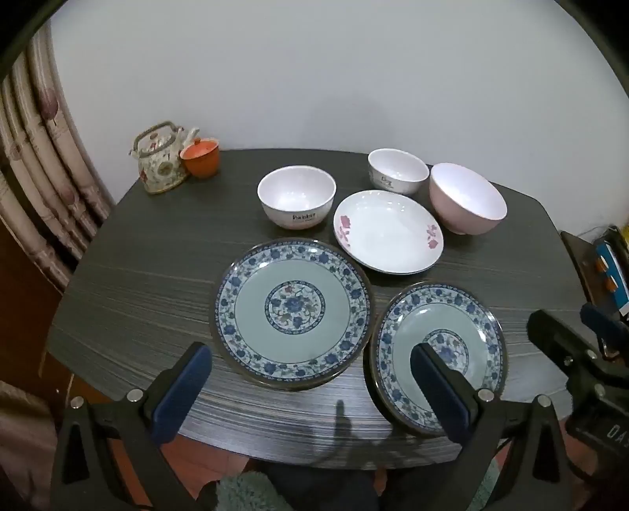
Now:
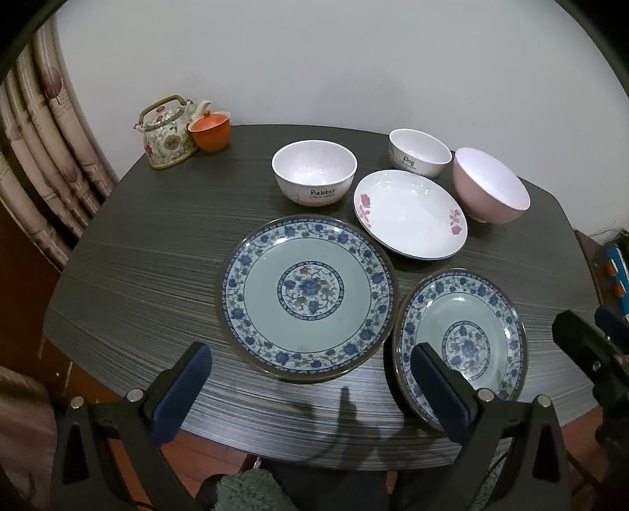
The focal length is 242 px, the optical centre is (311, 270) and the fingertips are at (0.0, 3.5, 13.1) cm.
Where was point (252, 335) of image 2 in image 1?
[243, 349]
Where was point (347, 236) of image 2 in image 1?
[327, 256]
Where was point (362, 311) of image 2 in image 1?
[342, 325]
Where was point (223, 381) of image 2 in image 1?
[217, 390]
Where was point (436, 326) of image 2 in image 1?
[414, 335]
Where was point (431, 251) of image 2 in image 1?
[407, 266]
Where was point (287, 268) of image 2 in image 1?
[273, 287]
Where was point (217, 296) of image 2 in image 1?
[211, 315]
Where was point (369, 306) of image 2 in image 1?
[348, 319]
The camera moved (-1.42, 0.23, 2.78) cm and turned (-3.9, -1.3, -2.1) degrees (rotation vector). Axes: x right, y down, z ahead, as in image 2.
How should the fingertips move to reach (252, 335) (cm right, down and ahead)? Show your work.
In image 1: (243, 349)
Lens distortion: small
With the camera's turn undone = (243, 349) rotated by (3.9, 1.3, 2.1) degrees = (248, 328)
Parallax in y = 328 - 335 = -7 px, too small to triangulate
Depth by eye: about 23.2 cm
Right of the camera: about -5.9 cm
Down from the camera: about 6.6 cm
From the fingertips = (right, down, depth) - fingertips = (-5.9, 6.6, 23.2) - (0.0, 3.5, 13.1) = (-5.9, 3.1, 10.1) cm
Would the fingertips close on that exact spot? no
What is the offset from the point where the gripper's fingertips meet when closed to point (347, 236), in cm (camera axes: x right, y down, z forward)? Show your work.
In image 1: (327, 256)
Lens distortion: small
With the camera's turn undone = (327, 256) rotated by (3.9, 1.3, 2.1) degrees = (333, 240)
Parallax in x = 333 - 347 = -14 px
Pixels from centre = 333 - 311 = 22 px
Depth = (focal length * move right - pixels from centre * move ahead) / parallax = (242 * (-1.42) - 22 * 2.78) / (-14) = (-343.64 - 61.16) / (-14) = -404.8 / (-14) = 28.9 cm
Right of the camera = (x - centre x) * depth / focal length = (347 - 311) * 28.9 / 242 = 4.3 cm
Down from the camera = (y - centre y) * depth / focal length = (236 - 270) * 28.9 / 242 = -4.1 cm
From the fingertips = (right, down, depth) - fingertips = (4.3, -4.1, 28.9) - (0.0, 3.5, 13.1) = (4.3, -7.6, 15.8) cm
Would the fingertips close on that exact spot? no
